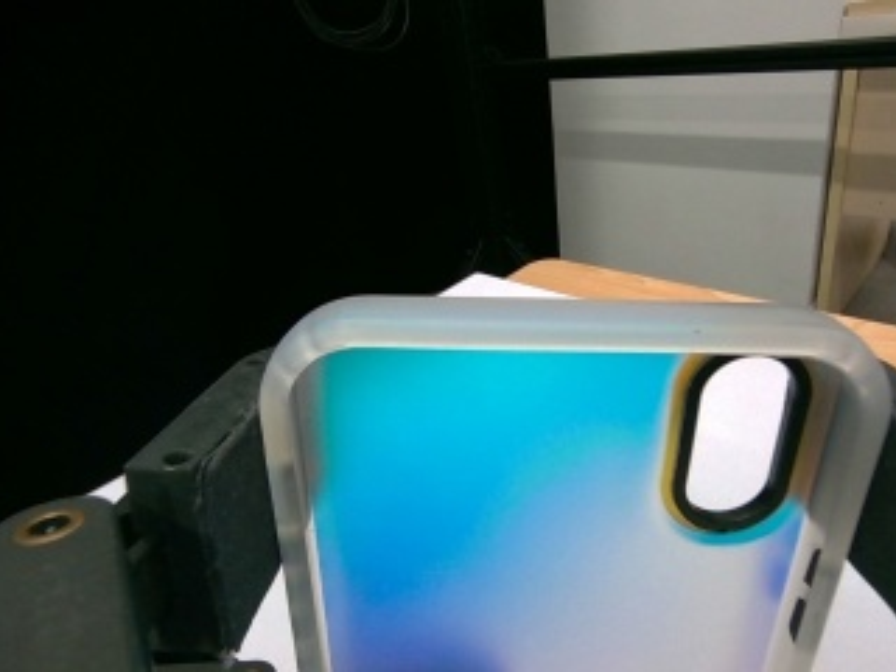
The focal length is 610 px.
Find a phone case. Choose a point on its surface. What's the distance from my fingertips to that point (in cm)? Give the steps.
Where the fingertips would meet: at (545, 370), depth ≈ 11.2 cm
Phone case: at (505, 541), depth ≈ 8.1 cm
Ahead = object depth − fingertip depth = 8.1 − 11.2 = -3.1 cm
Right of the fingertips ≈ -0.8 cm
Down from the fingertips ≈ 2.1 cm
Straight-line distance = √(ahead² + right² + down²) = √((-3.1)² + (-0.8)² + 2.1²) = 3.8 cm
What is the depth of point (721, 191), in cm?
147.6
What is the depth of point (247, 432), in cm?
6.9
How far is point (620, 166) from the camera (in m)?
1.63
